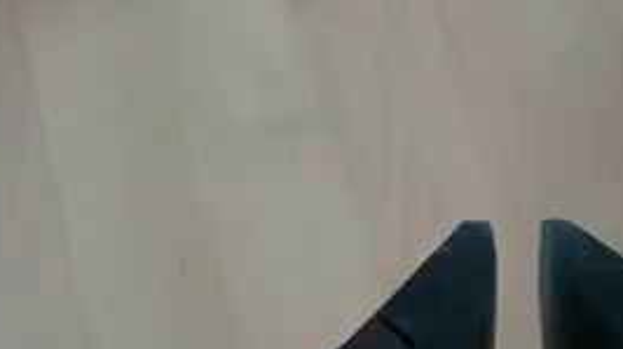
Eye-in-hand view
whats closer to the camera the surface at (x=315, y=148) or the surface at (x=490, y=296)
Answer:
The surface at (x=490, y=296)
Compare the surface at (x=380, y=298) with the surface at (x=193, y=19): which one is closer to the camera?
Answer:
The surface at (x=380, y=298)
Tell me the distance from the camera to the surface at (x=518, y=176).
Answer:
Approximately 0.222 metres
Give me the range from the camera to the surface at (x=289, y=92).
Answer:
Approximately 0.249 metres
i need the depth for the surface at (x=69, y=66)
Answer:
Approximately 0.277 metres
